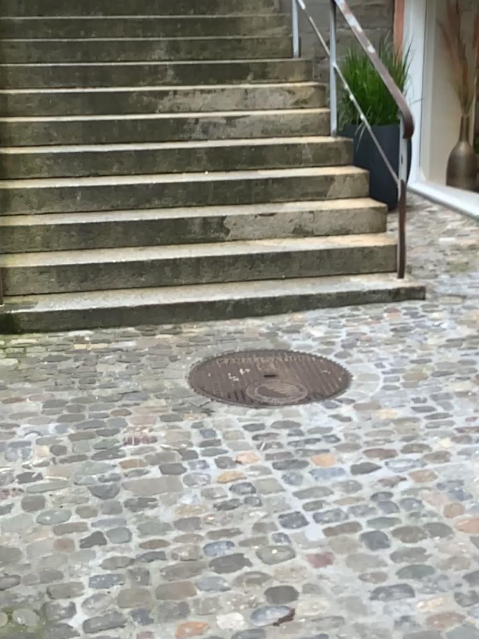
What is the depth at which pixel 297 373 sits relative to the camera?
4.04 meters

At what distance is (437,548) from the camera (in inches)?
108

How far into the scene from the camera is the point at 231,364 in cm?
416

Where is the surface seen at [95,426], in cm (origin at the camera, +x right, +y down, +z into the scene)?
(-56, 42, 359)

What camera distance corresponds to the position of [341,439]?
347 cm

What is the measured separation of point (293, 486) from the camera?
3127 millimetres

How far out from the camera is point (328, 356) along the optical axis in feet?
14.1

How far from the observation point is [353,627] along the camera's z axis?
2407 mm

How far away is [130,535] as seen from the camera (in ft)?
9.32

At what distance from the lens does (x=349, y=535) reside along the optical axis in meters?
2.83
